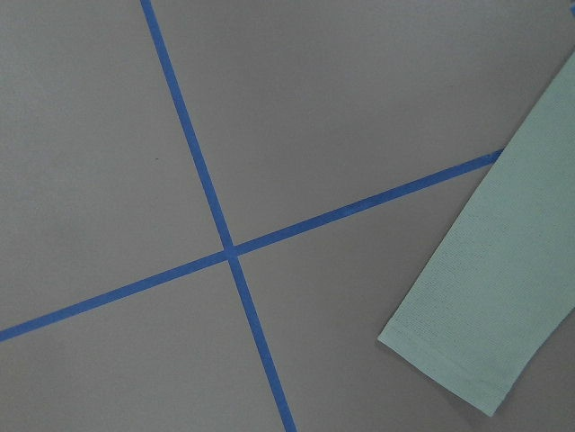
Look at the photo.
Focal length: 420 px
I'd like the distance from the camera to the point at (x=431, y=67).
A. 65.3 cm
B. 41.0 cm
B. 41.0 cm

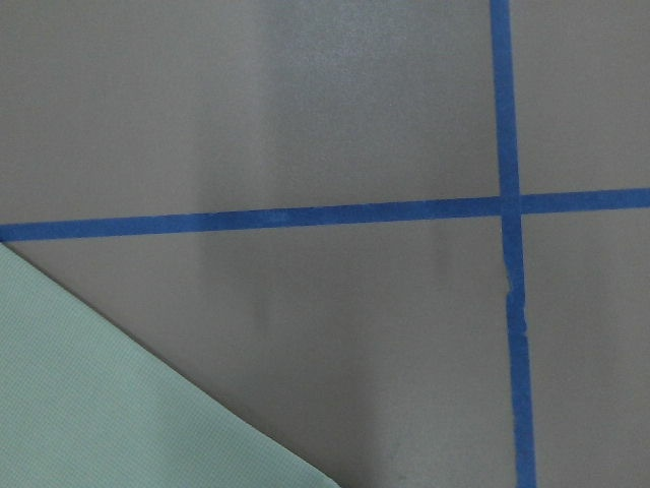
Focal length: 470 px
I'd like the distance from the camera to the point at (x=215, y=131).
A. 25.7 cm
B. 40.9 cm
A. 25.7 cm

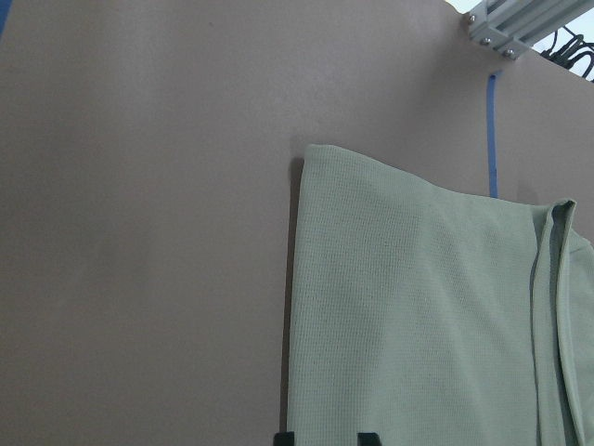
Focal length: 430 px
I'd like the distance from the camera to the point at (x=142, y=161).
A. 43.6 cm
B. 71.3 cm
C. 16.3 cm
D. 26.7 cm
D. 26.7 cm

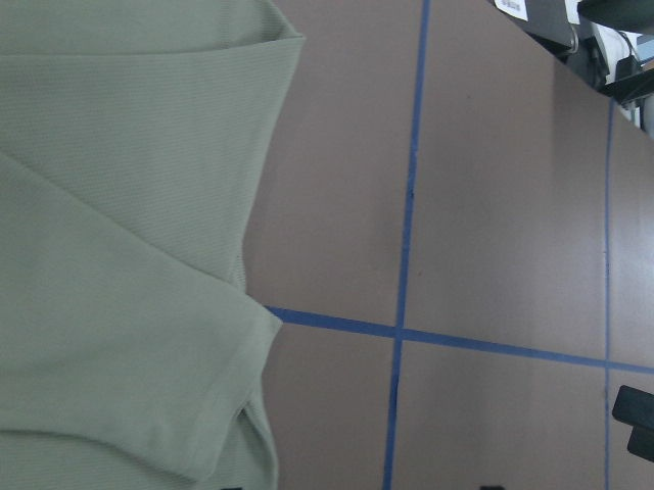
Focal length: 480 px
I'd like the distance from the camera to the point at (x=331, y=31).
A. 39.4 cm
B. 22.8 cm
A. 39.4 cm

